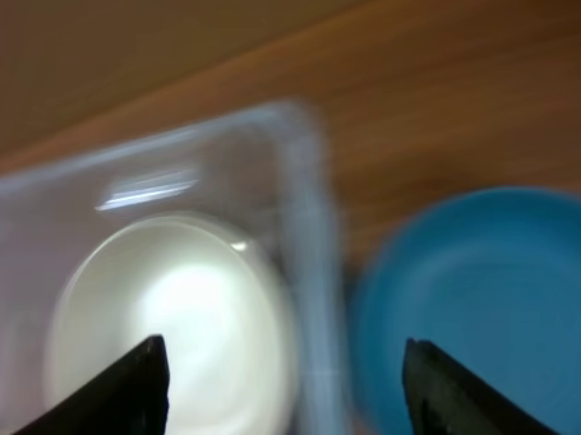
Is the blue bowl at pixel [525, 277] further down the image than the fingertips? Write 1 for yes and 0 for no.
0.
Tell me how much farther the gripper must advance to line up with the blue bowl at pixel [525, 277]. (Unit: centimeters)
18 centimeters more.
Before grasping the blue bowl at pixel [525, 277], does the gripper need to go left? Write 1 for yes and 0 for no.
0
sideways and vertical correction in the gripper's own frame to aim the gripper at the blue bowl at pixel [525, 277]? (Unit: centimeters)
You'd move 16 centimeters right and 10 centimeters down.
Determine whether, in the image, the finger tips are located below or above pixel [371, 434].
In the image, the finger tips are above pixel [371, 434].
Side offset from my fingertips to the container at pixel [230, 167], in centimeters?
Approximately 5 centimeters left.
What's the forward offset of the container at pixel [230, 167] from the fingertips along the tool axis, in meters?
The container at pixel [230, 167] is 0.22 meters ahead.
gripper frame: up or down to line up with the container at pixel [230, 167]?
Go down.
